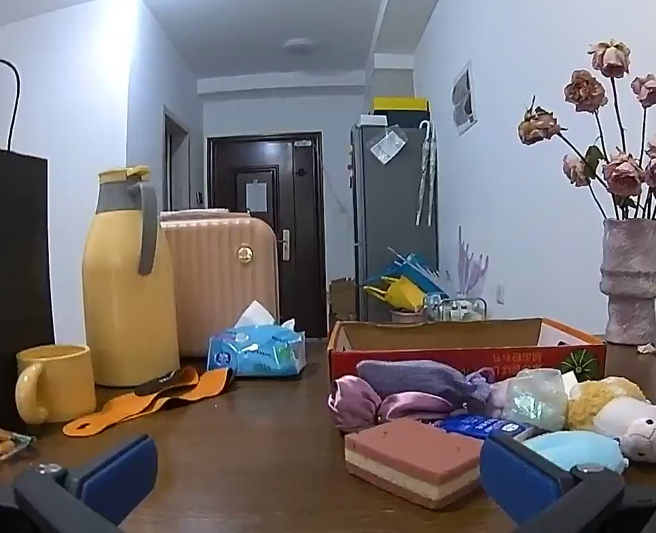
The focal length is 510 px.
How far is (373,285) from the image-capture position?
331.5 cm

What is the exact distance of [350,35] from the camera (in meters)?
3.934

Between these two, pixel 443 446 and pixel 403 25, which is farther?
pixel 403 25

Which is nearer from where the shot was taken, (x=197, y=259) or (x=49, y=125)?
(x=197, y=259)

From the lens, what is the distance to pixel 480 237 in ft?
8.154

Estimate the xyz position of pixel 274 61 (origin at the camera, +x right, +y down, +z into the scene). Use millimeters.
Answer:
(-496, -1932, 4480)

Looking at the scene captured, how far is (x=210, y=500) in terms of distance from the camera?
339 mm

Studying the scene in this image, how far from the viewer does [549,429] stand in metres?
0.404

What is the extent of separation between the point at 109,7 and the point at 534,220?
293.5 cm

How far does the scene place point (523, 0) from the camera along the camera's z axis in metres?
1.691

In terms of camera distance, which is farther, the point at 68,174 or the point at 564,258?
the point at 68,174

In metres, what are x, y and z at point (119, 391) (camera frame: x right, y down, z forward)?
(-0.285, 0.166, 0.634)

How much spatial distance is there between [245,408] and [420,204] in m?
2.993

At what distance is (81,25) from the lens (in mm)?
2867

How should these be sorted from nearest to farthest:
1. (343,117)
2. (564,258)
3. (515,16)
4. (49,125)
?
(564,258)
(515,16)
(49,125)
(343,117)

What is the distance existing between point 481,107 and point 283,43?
2.336 m

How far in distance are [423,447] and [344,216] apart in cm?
477.0

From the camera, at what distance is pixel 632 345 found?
0.827m

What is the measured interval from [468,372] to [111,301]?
1.536ft

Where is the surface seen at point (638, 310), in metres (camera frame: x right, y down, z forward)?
(0.584, 0.071, 0.823)

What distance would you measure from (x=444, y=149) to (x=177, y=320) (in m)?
2.668

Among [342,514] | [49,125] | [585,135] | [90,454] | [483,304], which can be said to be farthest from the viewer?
[49,125]

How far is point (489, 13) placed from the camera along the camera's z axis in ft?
6.839
